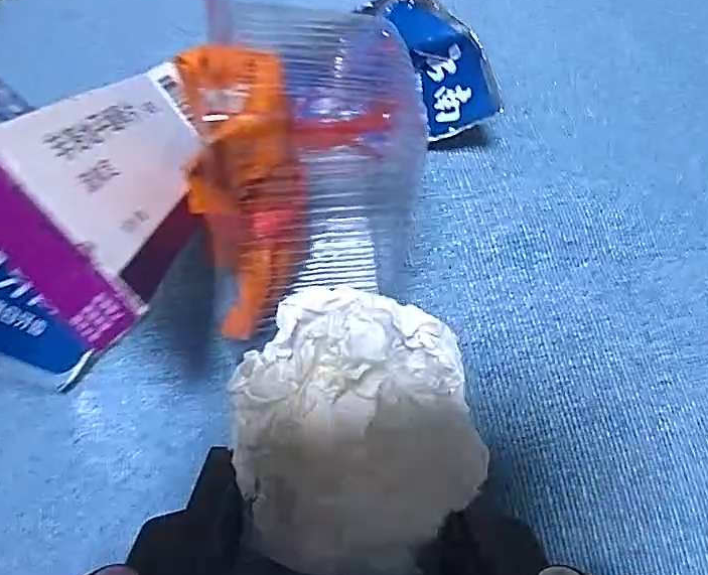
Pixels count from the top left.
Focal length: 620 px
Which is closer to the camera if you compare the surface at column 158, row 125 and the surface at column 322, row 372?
The surface at column 322, row 372.
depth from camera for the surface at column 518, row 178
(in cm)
Its depth is about 19.7cm.
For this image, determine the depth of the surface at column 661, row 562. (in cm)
I'd say 12.1cm.
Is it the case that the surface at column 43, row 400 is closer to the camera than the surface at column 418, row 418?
no
